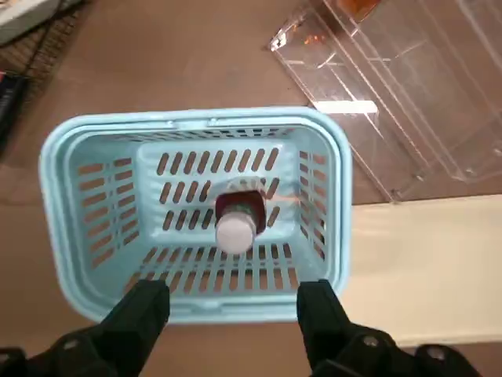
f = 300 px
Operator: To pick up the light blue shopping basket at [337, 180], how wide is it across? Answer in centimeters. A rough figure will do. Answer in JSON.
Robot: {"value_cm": 32}
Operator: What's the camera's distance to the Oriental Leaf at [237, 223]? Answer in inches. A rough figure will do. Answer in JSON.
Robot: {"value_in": 12}
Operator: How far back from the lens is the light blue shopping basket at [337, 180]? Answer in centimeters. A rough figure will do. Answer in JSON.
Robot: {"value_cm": 31}
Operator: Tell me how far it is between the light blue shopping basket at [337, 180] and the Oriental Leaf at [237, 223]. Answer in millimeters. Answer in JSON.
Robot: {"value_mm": 113}
